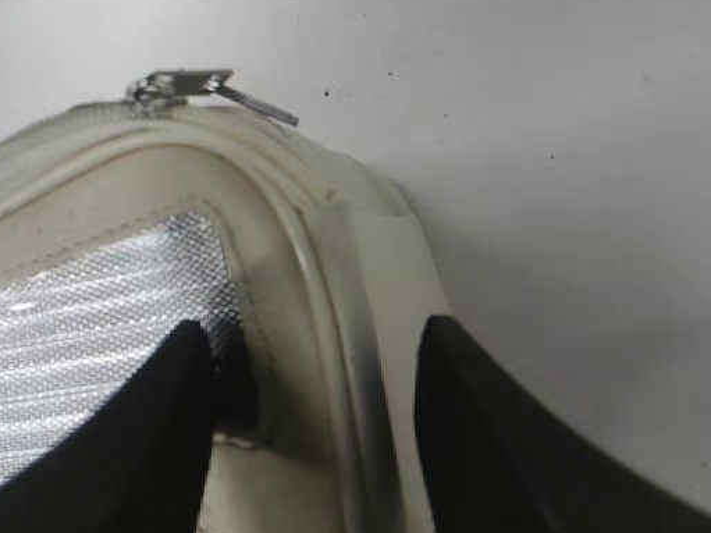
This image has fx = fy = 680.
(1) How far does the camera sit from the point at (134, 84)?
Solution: 26.4 centimetres.
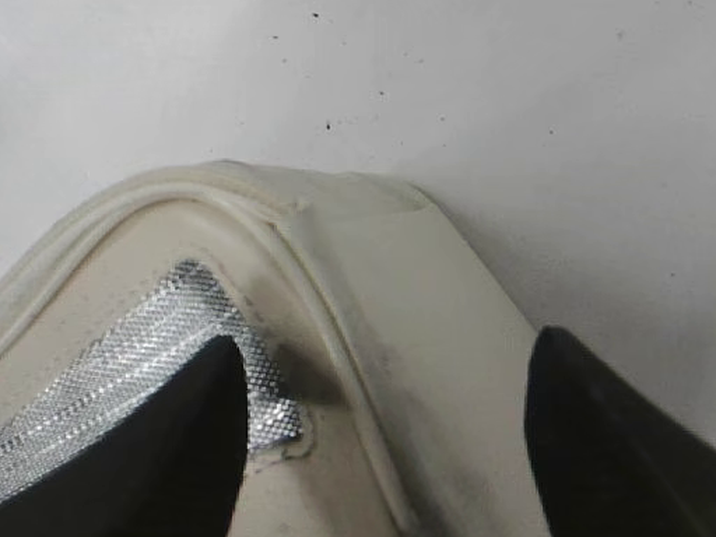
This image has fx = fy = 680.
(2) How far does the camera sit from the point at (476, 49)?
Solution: 23.1 centimetres.
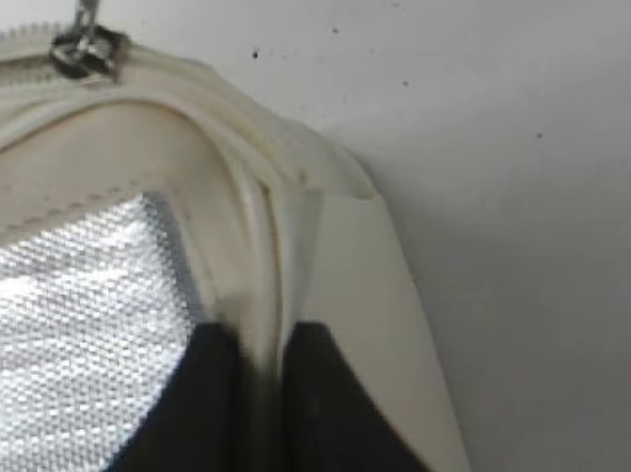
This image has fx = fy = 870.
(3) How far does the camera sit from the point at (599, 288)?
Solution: 23.0 centimetres.
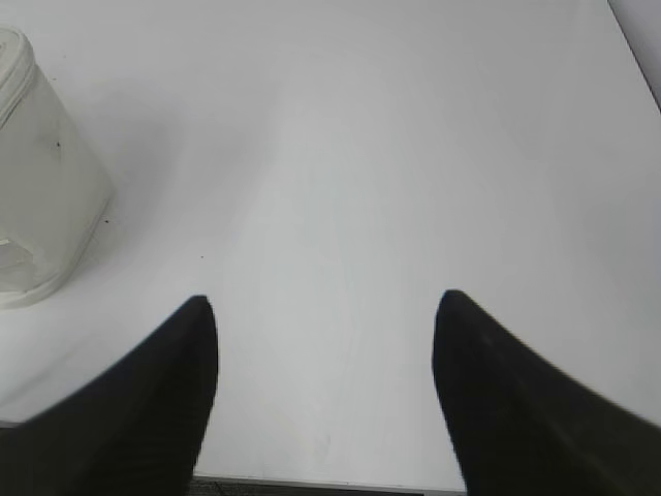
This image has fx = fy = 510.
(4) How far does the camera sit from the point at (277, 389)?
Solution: 33.4 centimetres.
